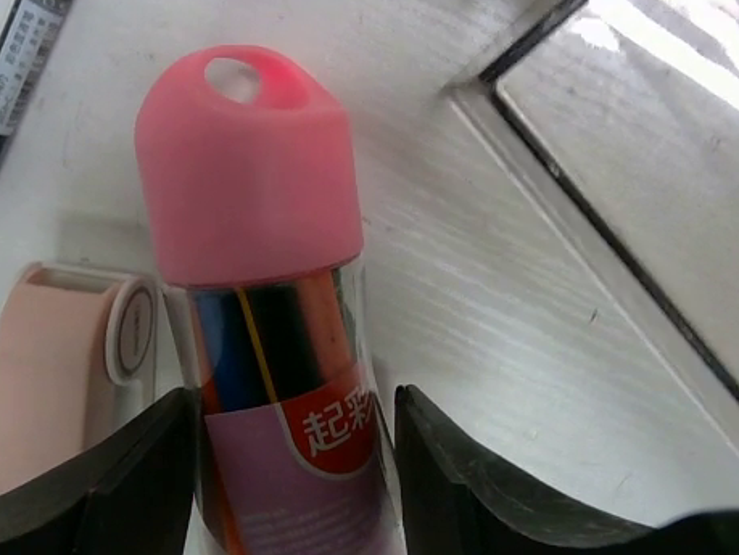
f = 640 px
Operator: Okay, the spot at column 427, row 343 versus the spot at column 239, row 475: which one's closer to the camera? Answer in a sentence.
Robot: The nearer one is the spot at column 239, row 475.
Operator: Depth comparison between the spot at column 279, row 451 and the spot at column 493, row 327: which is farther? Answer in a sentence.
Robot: The spot at column 493, row 327, it's more distant.
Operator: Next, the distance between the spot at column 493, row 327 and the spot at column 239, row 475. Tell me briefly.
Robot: approx 7.0 centimeters
